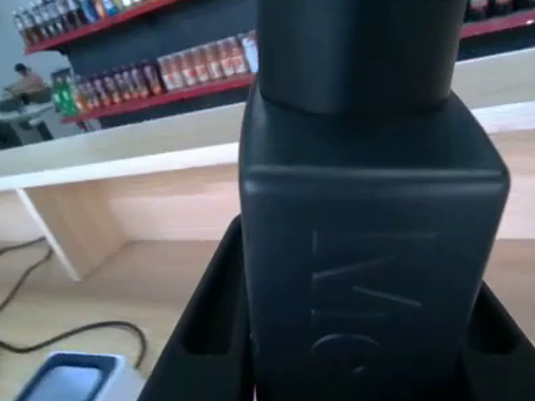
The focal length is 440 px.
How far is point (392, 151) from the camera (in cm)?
6.0
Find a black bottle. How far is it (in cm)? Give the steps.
Position in the image: (374, 172)
Edge pixels: (243, 213), (500, 213)
Size in the image = 500 - 243 = 257 px
Physical size: about 3.5 cm
Distance = focal length * physical size / size in the image = 440 * 3.5 / 257 = 6.0 cm
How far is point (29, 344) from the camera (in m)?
0.54
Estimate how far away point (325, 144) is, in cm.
6.1
